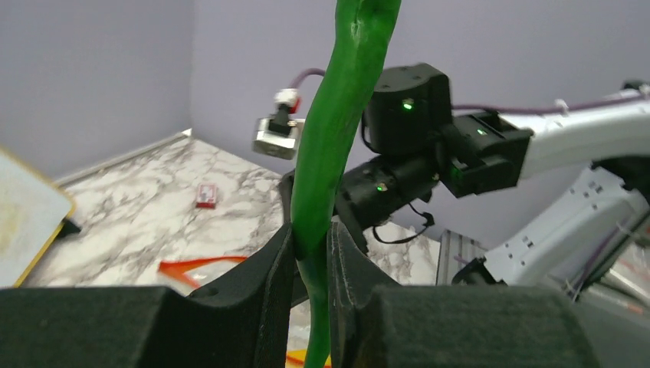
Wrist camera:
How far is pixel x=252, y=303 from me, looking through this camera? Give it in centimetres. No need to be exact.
6 cm
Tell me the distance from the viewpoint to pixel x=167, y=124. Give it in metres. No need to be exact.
0.86 m
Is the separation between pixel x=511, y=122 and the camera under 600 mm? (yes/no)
Yes
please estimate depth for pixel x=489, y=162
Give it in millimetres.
296 mm
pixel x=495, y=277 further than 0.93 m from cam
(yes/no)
No
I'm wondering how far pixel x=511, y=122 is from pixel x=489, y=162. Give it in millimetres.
63 mm
